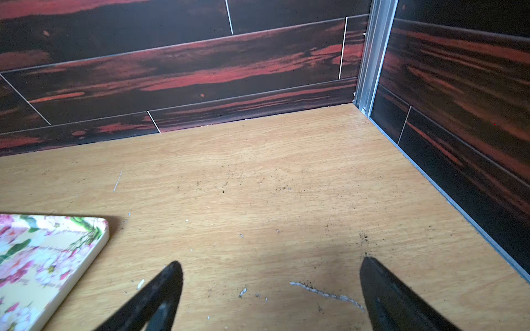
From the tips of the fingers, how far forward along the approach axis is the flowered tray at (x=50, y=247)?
Looks like 99 mm.
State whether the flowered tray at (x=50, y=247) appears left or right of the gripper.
Should be left.
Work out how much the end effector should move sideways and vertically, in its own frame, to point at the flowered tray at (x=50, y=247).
Go 275 mm left and 103 mm down.
